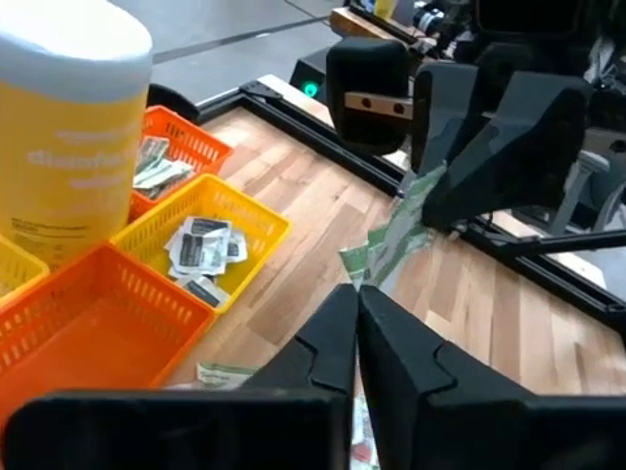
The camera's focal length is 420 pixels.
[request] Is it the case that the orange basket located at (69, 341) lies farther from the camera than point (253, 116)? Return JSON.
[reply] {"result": false}
